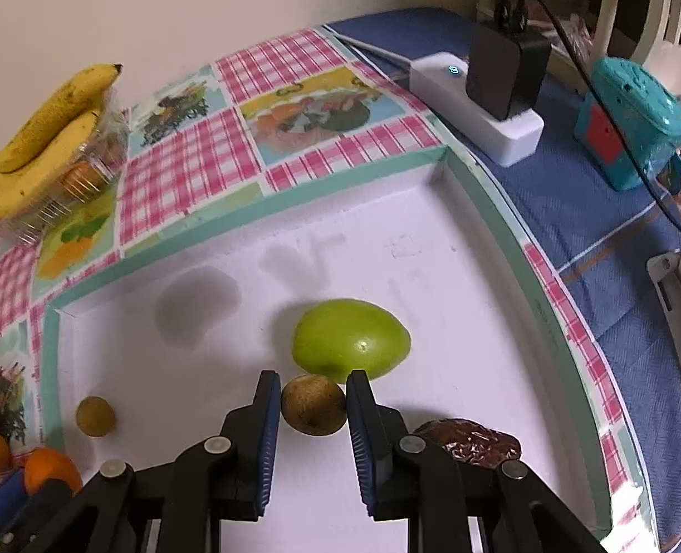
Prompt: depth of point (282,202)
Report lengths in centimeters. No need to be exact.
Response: 19cm

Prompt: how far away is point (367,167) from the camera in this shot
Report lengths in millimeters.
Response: 186mm

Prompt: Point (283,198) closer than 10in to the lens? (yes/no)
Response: yes

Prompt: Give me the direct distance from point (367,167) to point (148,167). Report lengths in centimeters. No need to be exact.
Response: 21cm

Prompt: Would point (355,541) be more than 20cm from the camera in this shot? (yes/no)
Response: no

